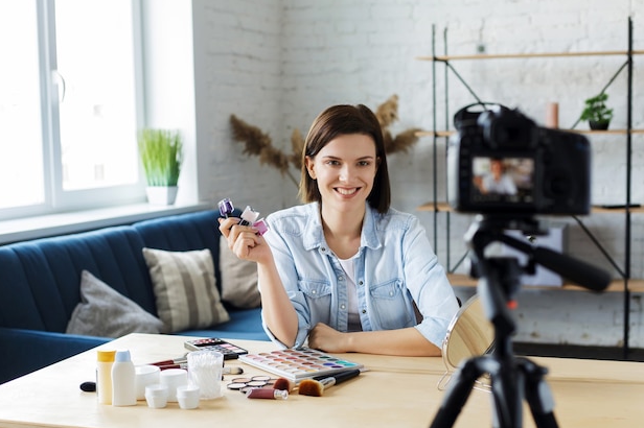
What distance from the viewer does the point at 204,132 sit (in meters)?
4.68

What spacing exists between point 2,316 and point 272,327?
125 centimetres

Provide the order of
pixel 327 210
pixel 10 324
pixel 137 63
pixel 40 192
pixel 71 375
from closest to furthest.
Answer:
1. pixel 71 375
2. pixel 327 210
3. pixel 10 324
4. pixel 40 192
5. pixel 137 63

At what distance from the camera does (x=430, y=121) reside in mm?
5281

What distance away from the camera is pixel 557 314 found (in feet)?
16.9

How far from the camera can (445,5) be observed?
5.19 metres

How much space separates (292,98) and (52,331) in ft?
8.98

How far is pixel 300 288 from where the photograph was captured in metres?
2.42

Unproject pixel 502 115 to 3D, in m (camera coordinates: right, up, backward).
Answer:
(0.23, 0.13, -1.16)

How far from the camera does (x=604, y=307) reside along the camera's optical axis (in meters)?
5.07

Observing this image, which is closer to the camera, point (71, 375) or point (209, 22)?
point (71, 375)

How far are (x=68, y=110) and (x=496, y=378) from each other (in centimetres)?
336

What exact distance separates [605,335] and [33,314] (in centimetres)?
326

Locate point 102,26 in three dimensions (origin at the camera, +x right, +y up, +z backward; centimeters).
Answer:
(-107, 91, -439)

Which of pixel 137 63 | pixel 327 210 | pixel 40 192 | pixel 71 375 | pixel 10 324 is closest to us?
pixel 71 375

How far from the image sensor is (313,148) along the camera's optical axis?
2.46 metres

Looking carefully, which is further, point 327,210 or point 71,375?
point 327,210

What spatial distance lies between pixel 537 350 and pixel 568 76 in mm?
1534

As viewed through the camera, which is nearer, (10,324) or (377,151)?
(377,151)

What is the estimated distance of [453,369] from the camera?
189cm

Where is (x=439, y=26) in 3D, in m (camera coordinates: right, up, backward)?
(0.68, 1.09, -5.22)

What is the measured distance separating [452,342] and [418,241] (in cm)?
58

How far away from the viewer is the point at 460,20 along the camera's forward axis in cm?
517
